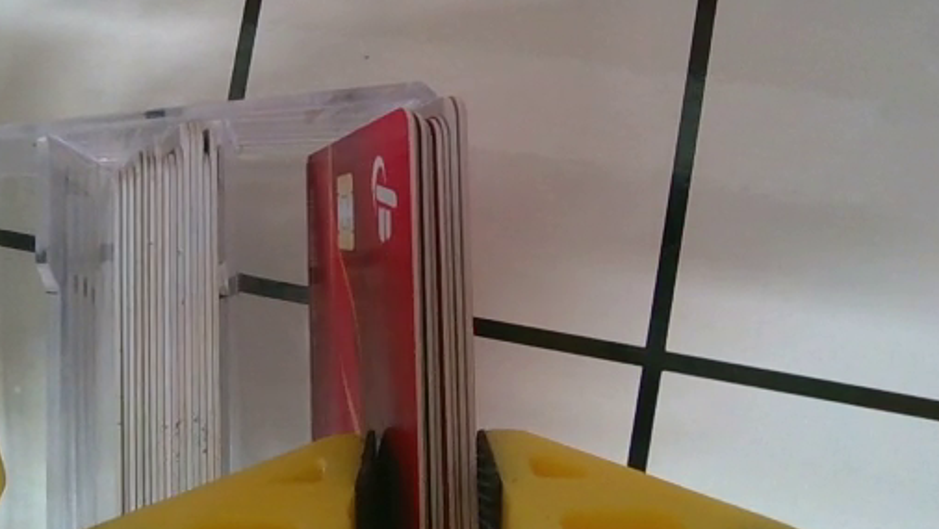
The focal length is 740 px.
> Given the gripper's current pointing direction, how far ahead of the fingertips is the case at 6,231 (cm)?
8.5 centimetres
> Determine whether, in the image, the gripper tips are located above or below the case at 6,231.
Below
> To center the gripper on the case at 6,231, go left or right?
Left
